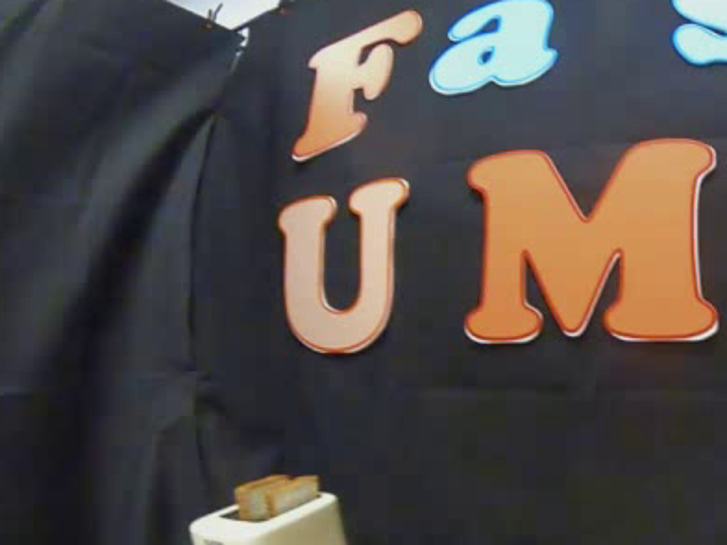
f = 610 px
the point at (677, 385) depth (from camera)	62.0 cm.
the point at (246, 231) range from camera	117.4 cm.
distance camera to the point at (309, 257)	103.7 cm.
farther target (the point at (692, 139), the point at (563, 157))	The point at (563, 157).
